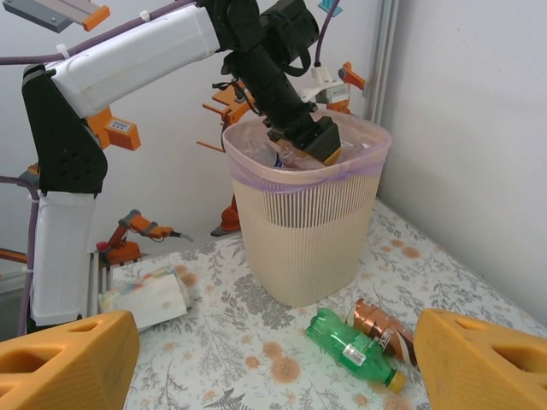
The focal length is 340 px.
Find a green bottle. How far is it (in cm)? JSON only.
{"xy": [357, 352], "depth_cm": 49.8}
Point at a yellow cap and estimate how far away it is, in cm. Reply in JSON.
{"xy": [396, 386], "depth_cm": 48.3}
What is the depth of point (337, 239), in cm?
55.5
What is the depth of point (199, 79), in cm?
69.2
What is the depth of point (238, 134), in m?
0.597
